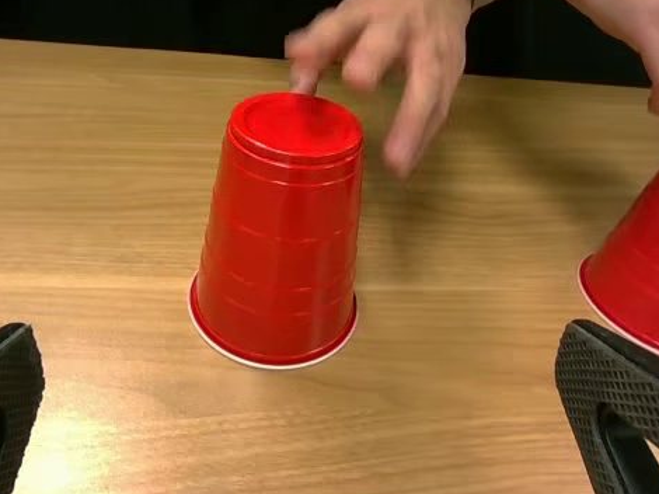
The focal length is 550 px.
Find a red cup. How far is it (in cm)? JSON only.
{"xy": [271, 296], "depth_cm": 25.6}
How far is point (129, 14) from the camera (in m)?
0.648
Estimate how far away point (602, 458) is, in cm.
7.0
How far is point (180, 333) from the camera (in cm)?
28.2
